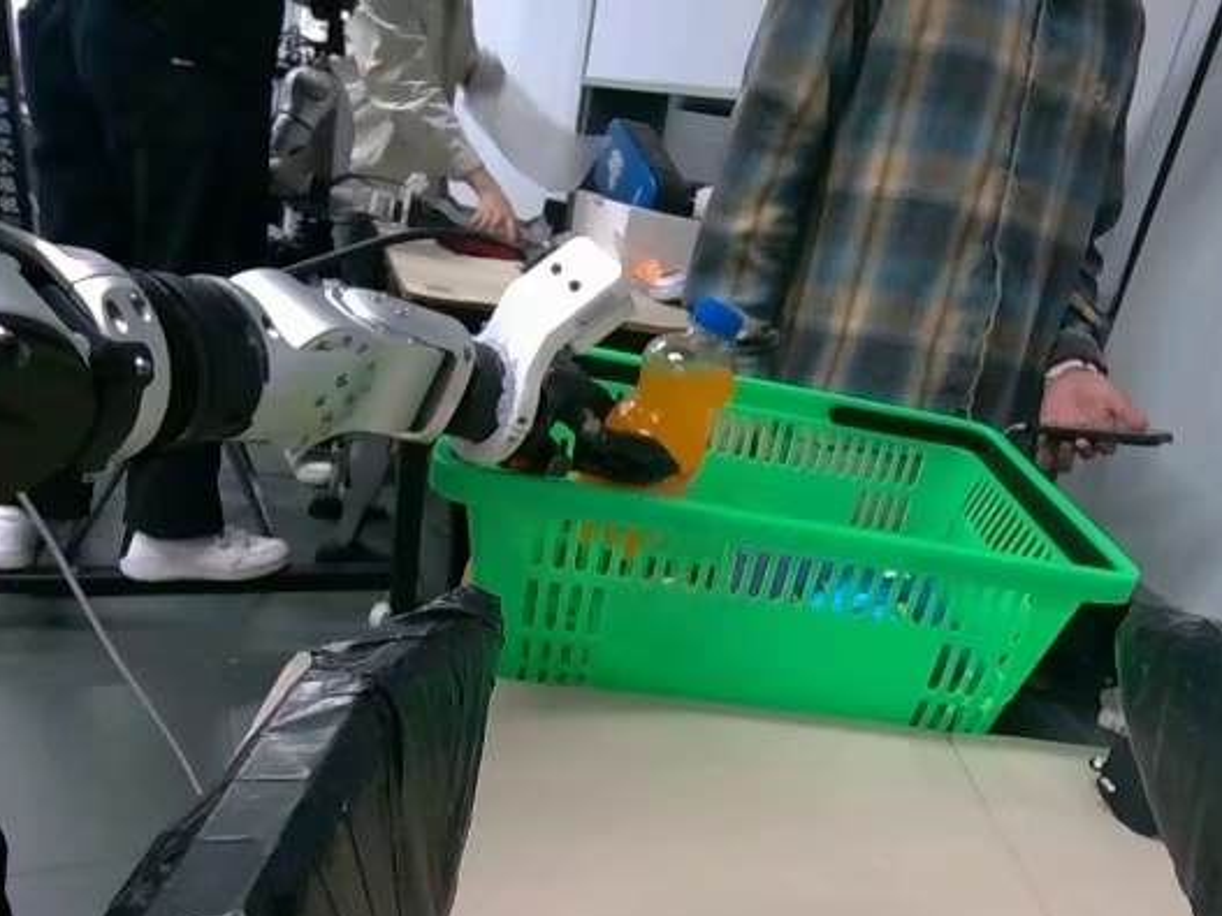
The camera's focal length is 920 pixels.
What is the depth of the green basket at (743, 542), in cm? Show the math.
True size ≈ 39.6 cm
Edge pixels: (469, 509), (1129, 590)
Size in the image = √((1129 − 469)² + (590 − 509)²) = 665 px
Depth = focal length × true size ÷ size in the image = 920 × 39.6 ÷ 665 = 54.8 cm
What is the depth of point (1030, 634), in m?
0.569
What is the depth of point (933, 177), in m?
0.870
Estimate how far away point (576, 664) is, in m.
0.532
